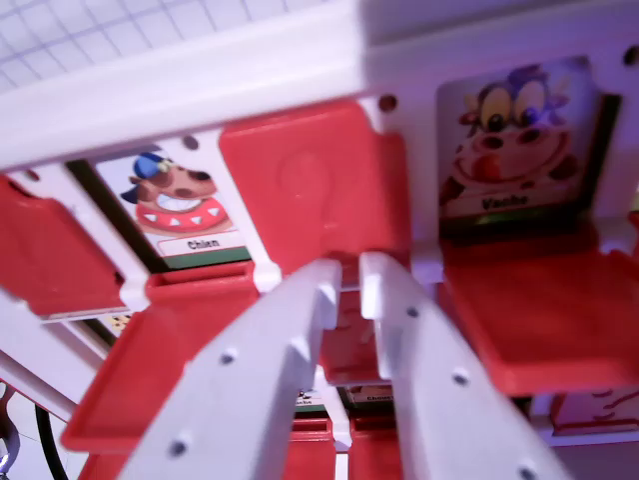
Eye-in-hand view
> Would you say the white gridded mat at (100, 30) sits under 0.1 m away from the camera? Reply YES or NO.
YES
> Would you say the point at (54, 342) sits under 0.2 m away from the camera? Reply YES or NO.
YES
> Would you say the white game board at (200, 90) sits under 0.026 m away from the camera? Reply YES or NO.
NO
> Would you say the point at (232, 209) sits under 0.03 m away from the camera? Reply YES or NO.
NO
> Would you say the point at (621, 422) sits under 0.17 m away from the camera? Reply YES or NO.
YES
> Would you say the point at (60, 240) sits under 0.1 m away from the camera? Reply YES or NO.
YES
